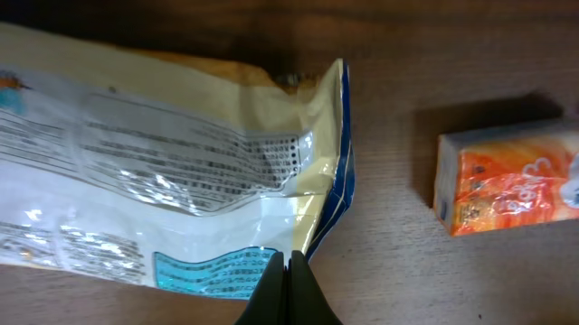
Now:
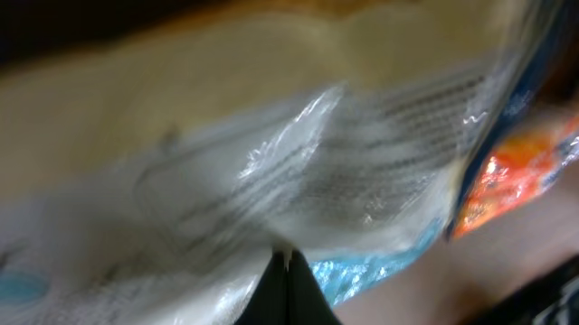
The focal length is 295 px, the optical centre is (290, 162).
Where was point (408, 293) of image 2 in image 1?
[470, 287]
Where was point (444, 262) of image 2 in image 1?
[520, 264]
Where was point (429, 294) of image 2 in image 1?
[502, 302]
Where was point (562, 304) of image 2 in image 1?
out of view
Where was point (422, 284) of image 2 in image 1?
[490, 283]
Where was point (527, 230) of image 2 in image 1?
out of view
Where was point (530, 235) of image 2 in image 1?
out of view
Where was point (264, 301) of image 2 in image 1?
on the gripper
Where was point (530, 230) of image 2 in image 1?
out of view
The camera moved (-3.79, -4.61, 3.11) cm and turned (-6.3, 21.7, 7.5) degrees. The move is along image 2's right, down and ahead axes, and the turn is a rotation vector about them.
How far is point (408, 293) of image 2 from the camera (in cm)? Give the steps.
In image 1: (470, 287)
Lens distortion: small
Without the rotation = (470, 287) rotated by (6.3, -21.7, -7.5) degrees = (347, 222)
Parallax in y = 222 − 293 = -71 px
Pixels from centre = 222 − 162 = 60 px
Depth = (focal length × move down − pixels from centre × move ahead) ÷ parallax = (295 × (-4.61) − 60 × 3.11) ÷ (-71) = (-1359.95 − 186.6) ÷ (-71) = -1546.55 ÷ (-71) = 21.8 cm
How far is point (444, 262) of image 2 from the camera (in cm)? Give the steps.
In image 1: (520, 264)
Lens distortion: small
Without the rotation = (520, 264) rotated by (6.3, -21.7, -7.5) degrees = (380, 196)
Parallax in y = 196 − 262 = -66 px
Pixels from centre = 196 − 162 = 34 px
Depth = (focal length × move down − pixels from centre × move ahead) ÷ parallax = (295 × (-4.61) − 34 × 3.11) ÷ (-66) = (-1359.95 − 105.74) ÷ (-66) = -1465.69 ÷ (-66) = 22.2 cm
